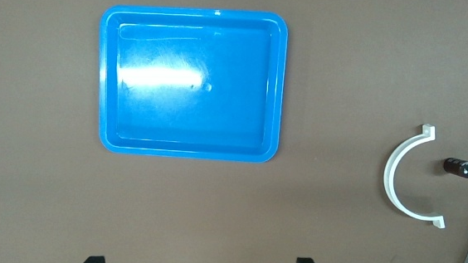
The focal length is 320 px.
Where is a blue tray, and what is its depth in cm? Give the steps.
Position in the image: (191, 77)
Endpoints: (99, 79), (282, 88)
Apparent span = √((282 - 99)² + (88 - 79)²) = 183 px
Real span ≈ 33.4 cm
Depth = focal length × real span / apparent span = 320 × 33.4 / 183 = 58.4 cm
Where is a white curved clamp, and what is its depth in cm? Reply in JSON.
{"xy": [429, 129], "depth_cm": 57.3}
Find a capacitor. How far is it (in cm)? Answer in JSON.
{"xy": [464, 168], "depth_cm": 55.4}
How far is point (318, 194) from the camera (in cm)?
62.5
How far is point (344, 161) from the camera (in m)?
0.612
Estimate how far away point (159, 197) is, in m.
0.641
